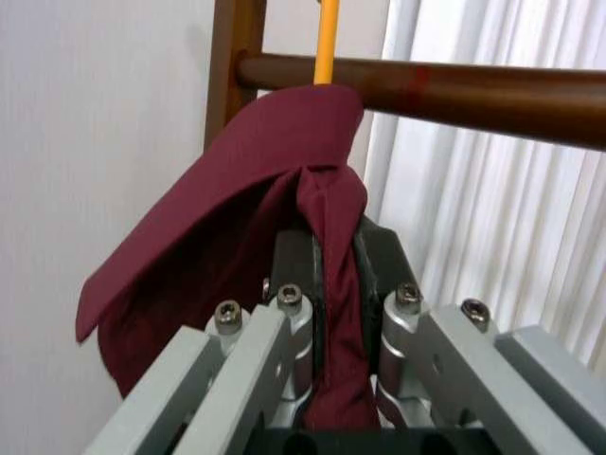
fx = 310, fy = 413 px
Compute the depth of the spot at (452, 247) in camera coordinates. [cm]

48.0 cm, roughly.

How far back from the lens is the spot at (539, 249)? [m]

Approximately 0.431 m.

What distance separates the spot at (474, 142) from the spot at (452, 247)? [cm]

I'd say 12.3 cm.

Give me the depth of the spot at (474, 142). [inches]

17.8 in or so.

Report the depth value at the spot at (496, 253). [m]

It's roughly 0.445 m from the lens.

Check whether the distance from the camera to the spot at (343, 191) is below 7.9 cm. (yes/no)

no

